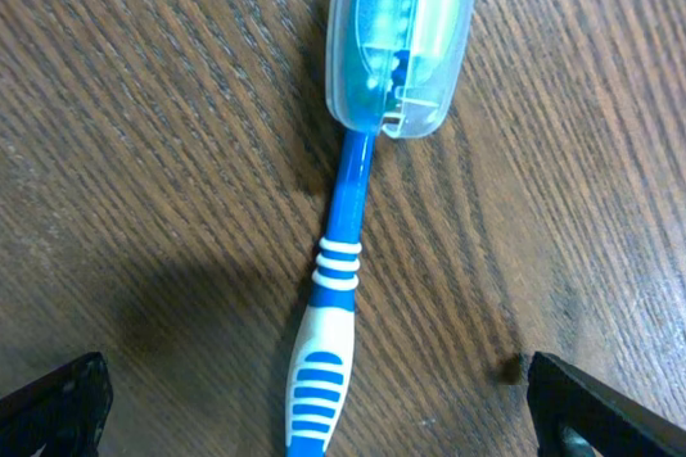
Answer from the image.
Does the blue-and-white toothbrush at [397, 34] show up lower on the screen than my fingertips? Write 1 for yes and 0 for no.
0
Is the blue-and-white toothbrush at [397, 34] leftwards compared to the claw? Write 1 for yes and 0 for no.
0
